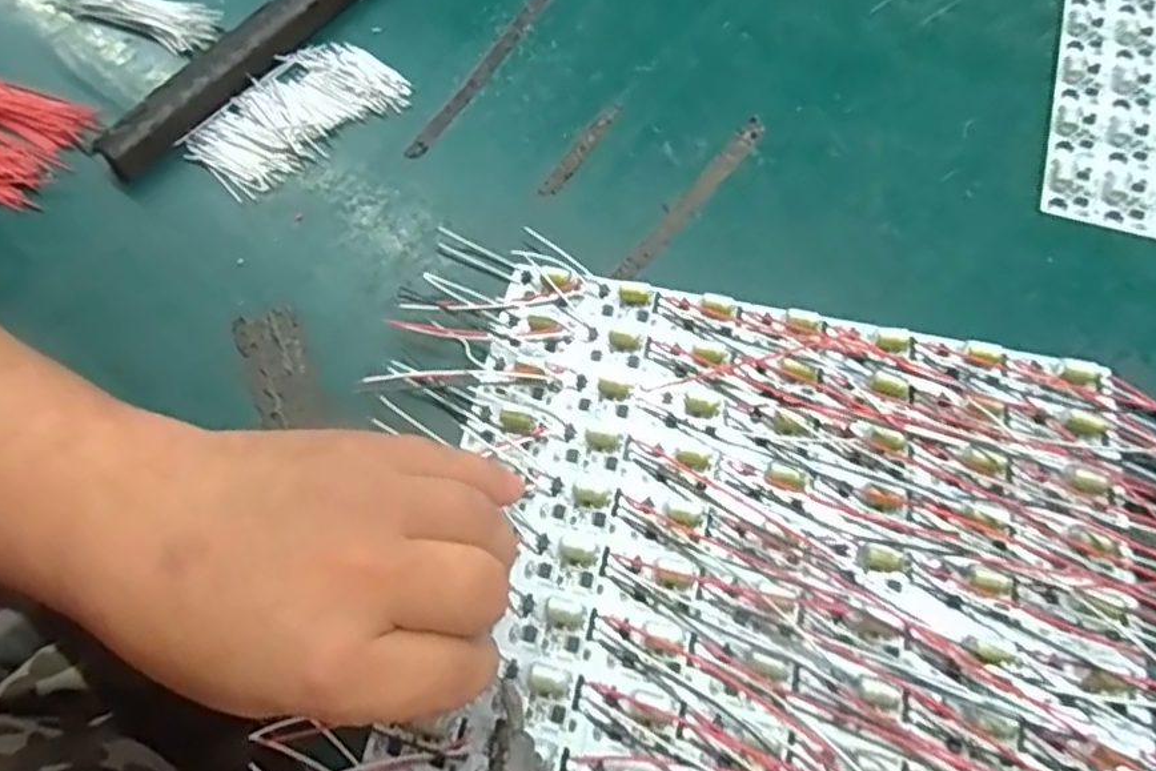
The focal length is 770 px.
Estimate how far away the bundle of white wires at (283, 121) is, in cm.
39.6
